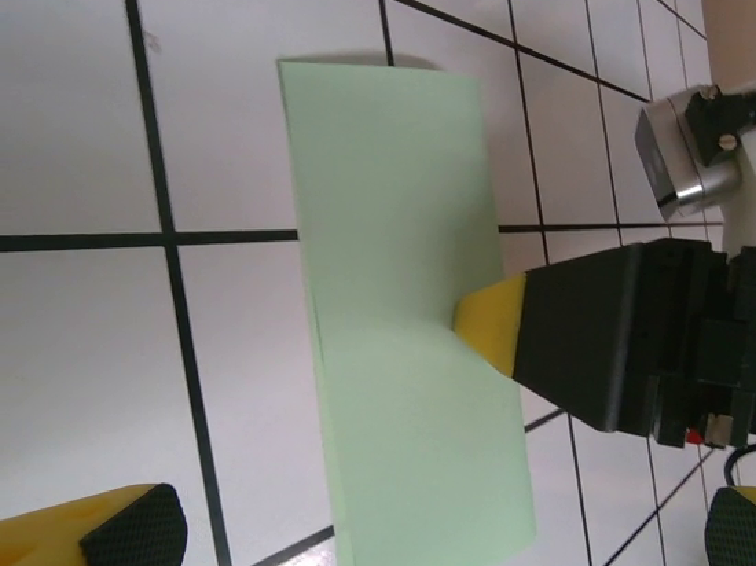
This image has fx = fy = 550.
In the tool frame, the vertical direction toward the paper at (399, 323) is down.
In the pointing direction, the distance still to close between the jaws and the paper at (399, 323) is 12.1 centimetres.
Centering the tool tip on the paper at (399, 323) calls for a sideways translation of 1.7 centimetres left.
